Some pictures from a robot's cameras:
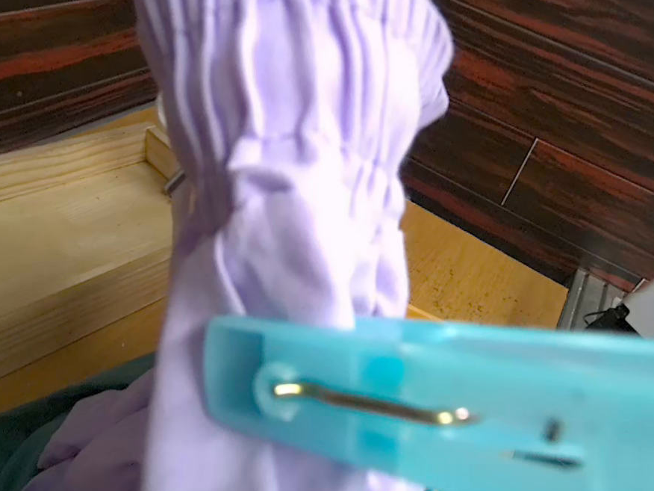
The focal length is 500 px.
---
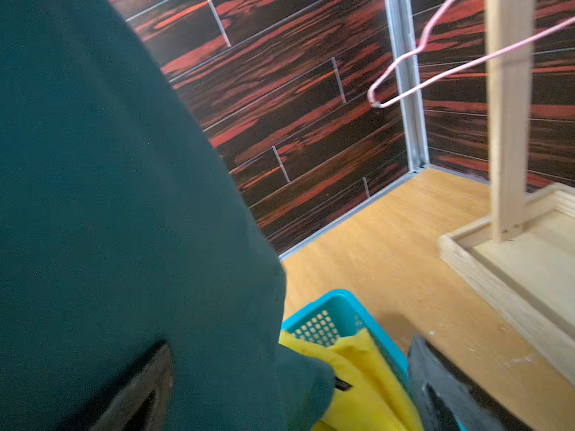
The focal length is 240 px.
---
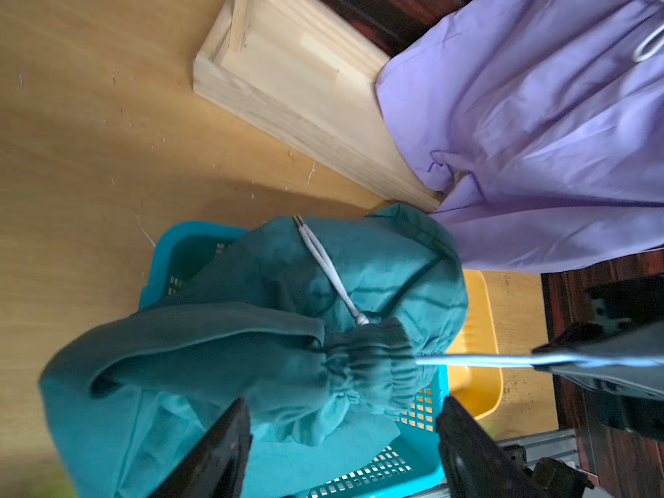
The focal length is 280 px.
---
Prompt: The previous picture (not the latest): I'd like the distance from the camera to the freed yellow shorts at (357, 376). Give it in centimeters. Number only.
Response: 28.5

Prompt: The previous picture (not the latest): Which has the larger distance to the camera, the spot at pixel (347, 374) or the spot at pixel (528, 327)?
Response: spot at pixel (528, 327)

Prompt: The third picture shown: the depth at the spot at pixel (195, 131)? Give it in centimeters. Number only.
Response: 39.2

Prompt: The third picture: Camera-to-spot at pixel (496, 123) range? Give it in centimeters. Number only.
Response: 41.7

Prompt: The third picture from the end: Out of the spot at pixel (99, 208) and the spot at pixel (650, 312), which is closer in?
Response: spot at pixel (650, 312)

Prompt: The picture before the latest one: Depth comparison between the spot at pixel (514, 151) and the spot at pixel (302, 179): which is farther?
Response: spot at pixel (302, 179)

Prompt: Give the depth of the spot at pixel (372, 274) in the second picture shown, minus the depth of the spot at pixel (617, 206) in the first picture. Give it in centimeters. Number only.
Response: -18.2

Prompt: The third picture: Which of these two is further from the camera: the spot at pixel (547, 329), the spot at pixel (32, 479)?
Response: spot at pixel (547, 329)

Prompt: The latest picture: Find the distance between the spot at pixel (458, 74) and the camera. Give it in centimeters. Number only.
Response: 50.0

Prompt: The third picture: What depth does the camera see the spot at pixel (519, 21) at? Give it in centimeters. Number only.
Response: 42.9

